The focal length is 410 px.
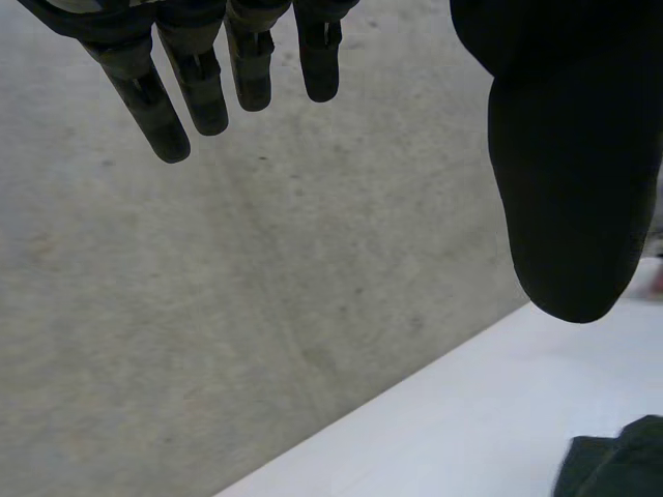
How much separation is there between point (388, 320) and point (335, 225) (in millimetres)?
184

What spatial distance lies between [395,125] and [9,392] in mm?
692

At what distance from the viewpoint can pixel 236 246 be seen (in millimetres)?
615

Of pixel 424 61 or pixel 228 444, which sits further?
pixel 424 61

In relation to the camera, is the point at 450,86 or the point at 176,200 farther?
the point at 450,86

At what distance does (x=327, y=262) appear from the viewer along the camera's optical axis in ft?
2.167

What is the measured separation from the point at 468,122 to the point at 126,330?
0.692 m

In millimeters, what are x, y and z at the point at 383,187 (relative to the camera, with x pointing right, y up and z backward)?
(89, 112, -708)

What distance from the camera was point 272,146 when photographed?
650mm

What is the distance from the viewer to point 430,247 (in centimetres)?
72.7

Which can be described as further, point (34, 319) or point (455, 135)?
point (455, 135)

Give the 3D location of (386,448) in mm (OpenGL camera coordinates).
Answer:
(66, -239, -491)

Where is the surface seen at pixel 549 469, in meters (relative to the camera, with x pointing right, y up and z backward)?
(0.188, -0.188, -0.348)

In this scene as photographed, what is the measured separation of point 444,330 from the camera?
72.0cm

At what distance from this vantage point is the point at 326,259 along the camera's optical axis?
25.99 inches

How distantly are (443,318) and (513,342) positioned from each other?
12.3 centimetres

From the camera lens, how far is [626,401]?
0.391 meters

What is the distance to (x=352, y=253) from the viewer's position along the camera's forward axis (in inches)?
26.62

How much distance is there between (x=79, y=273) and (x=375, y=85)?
22.06 inches

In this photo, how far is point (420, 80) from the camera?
2.484 feet

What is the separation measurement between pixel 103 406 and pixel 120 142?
0.364 meters
